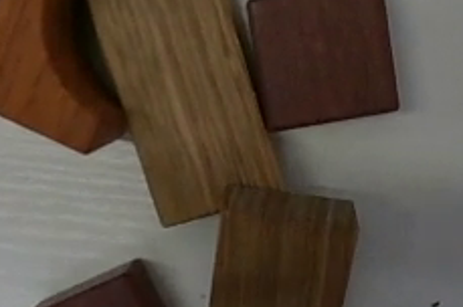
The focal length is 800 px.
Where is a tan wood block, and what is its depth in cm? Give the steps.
Position in the image: (162, 7)
Edge pixels: (124, 103), (244, 61)
Apparent size = sqrt((244 - 124)^2 + (103 - 61)^2) = 127 px
True size: about 2.9 cm
Depth = focal length * true size / apparent size = 800 * 2.9 / 127 = 18.3 cm
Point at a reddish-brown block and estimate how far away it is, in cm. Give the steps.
Position in the image: (324, 49)
Edge pixels: (256, 65), (392, 43)
Apparent size = sqrt((392 - 256)^2 + (65 - 43)^2) = 138 px
True size: about 3.1 cm
Depth = focal length * true size / apparent size = 800 * 3.1 / 138 = 18.0 cm
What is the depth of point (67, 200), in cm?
20.0
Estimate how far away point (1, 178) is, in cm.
20.0
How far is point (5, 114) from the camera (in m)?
0.166
